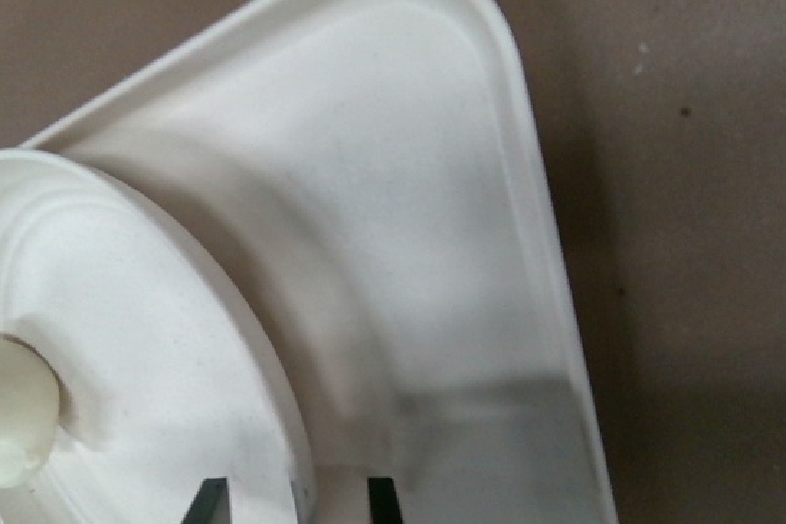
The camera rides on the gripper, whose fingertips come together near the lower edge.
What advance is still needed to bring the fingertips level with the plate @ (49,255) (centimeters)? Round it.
around 4 centimeters
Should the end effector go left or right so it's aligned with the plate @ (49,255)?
left
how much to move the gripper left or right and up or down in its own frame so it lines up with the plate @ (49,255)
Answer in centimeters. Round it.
9 centimeters left and 7 centimeters up
